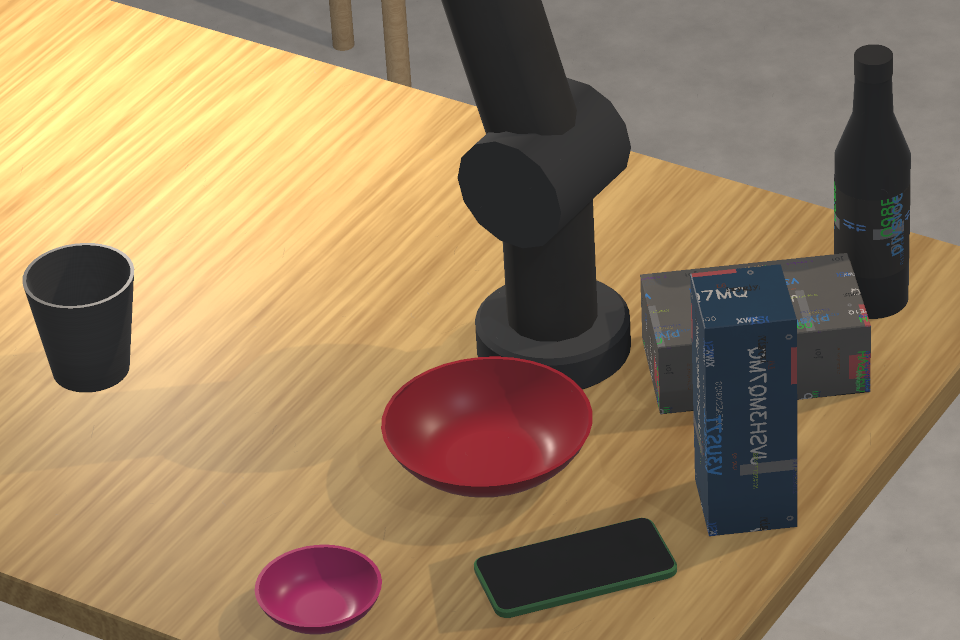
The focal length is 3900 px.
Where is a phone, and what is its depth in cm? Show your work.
Location: (574, 567)
Edges: (484, 590), (665, 545)
Size in the image = sqrt((665 - 484)**2 + (590 - 545)**2) = 187 px
True size ~ 14.1 cm
Distance = focal length * true size / size in the image = 3900 * 14.1 / 187 = 294.1 cm
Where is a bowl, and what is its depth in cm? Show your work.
Location: (487, 425)
Edges: (381, 427), (590, 427)
Size in the image = 590 - 381 = 209 px
True size ~ 15.9 cm
Distance = focal length * true size / size in the image = 3900 * 15.9 / 209 = 296.7 cm
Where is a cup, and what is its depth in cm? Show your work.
Location: (83, 313)
Edges: (78, 243), (78, 391)
Size in the image = 391 - 243 = 148 px
True size ~ 11.8 cm
Distance = focal length * true size / size in the image = 3900 * 11.8 / 148 = 310.9 cm
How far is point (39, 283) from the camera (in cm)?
308.6
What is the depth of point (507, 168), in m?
2.950
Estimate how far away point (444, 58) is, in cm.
496.4
